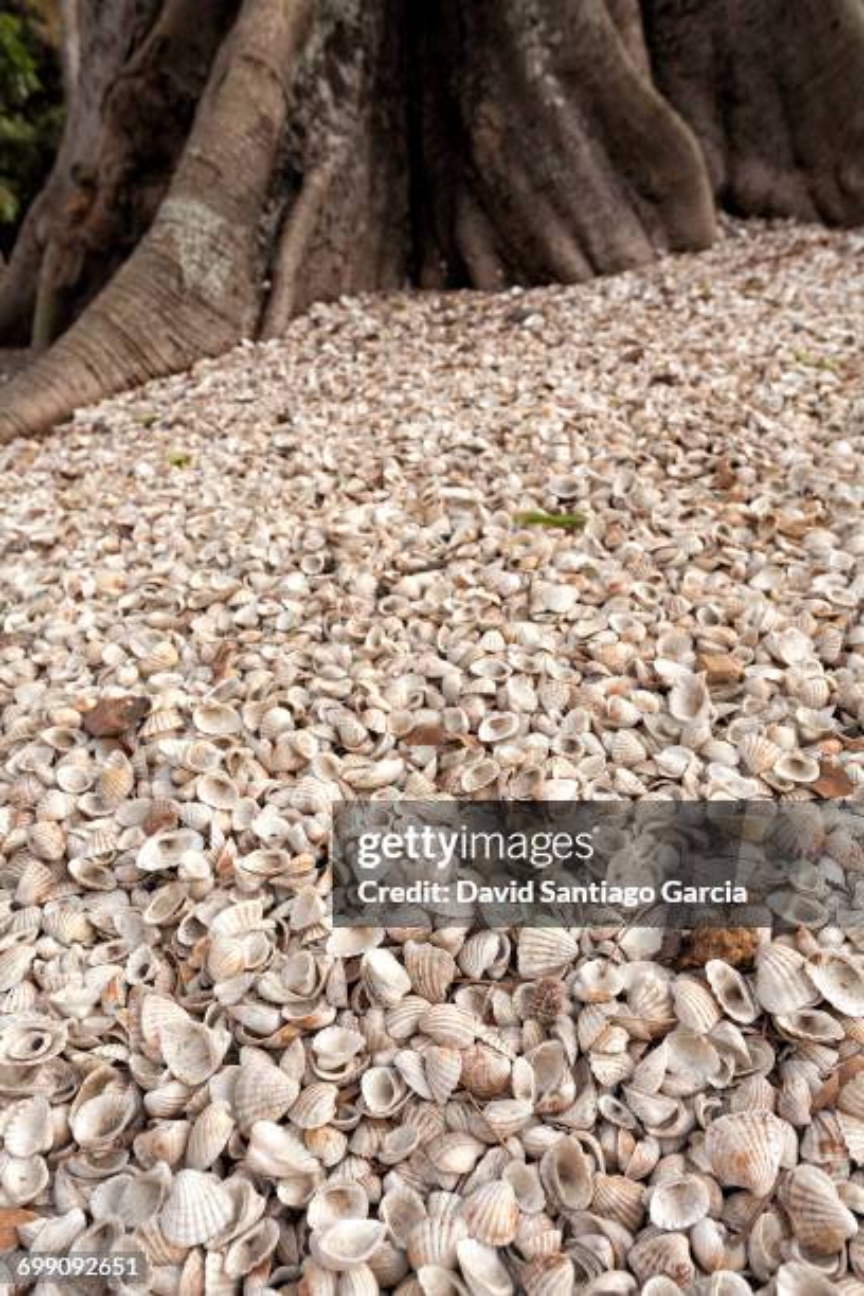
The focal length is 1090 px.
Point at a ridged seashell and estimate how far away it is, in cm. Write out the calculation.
Location: (746, 1150)
Opposite edges: (733, 1112), (761, 1195)
Size in the image = √((761 - 733)² + (1195 - 1112)²) = 88 px
Real size ≈ 3.6 cm
Distance from the camera = focal length × real size / size in the image = 1090 × 3.6 / 88 = 44.6 cm
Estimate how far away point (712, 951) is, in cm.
52.4
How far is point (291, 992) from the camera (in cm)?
52.3
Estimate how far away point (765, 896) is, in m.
0.55
